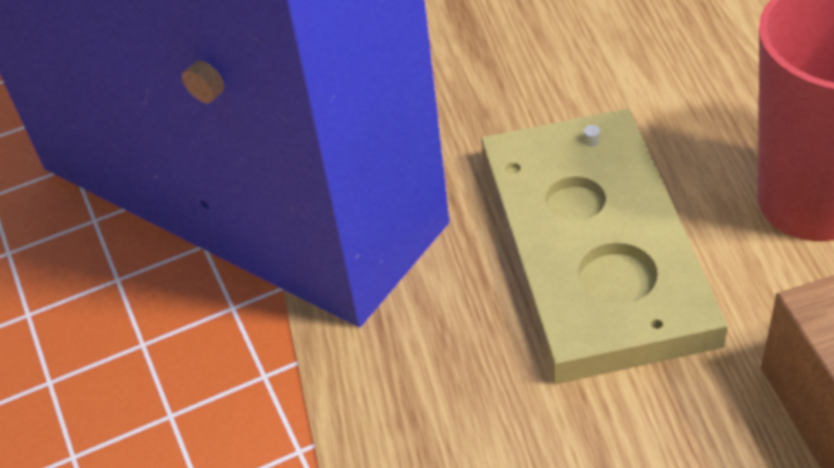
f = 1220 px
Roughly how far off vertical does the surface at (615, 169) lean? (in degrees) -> 90
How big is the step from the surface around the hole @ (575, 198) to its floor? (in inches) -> 0.3
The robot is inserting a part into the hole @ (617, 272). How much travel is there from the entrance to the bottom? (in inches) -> 0.3
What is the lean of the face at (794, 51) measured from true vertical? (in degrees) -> 6
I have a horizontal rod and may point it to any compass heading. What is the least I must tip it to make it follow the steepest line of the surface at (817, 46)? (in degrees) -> 84
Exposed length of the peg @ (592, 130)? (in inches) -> 0.3
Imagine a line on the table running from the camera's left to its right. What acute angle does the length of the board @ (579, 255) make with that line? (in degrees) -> 79
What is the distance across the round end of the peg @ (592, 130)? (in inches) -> 0.3
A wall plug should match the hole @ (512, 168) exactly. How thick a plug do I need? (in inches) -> 0.3
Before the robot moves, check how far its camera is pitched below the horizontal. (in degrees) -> 48
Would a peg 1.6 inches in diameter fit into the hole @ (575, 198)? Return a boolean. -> false
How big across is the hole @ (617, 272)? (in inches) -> 1.3
